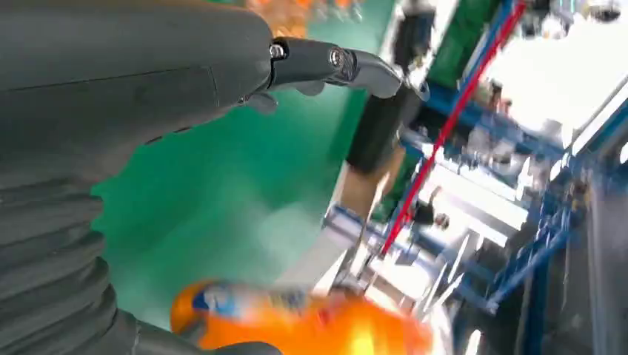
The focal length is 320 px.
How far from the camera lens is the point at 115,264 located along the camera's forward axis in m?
0.388
